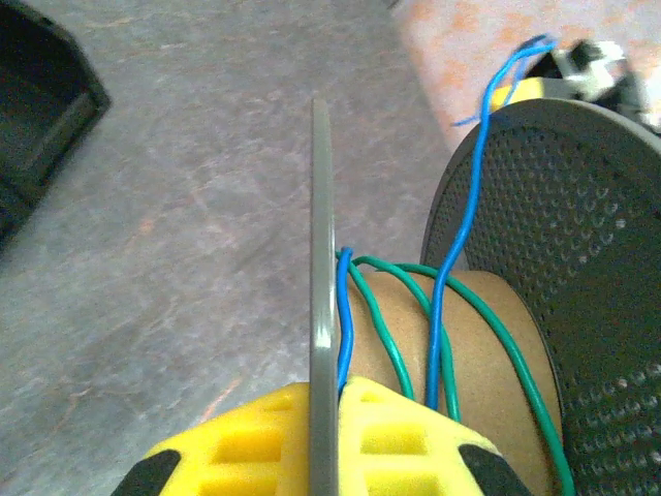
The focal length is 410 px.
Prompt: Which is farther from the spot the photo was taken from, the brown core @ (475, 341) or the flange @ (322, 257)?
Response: The brown core is further away.

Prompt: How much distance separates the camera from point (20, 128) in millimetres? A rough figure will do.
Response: I'd estimate 336 mm.

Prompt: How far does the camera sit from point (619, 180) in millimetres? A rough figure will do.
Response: Depth: 107 mm.

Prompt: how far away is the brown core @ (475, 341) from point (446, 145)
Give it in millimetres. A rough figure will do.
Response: ~669 mm

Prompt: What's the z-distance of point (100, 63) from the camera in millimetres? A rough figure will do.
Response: Roughly 394 mm from the viewpoint.

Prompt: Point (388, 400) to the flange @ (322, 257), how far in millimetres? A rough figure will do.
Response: The distance is about 32 mm.

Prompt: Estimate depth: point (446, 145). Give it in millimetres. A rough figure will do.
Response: The depth is 739 mm.

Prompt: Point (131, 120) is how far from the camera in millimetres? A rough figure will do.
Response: Looks like 397 mm.

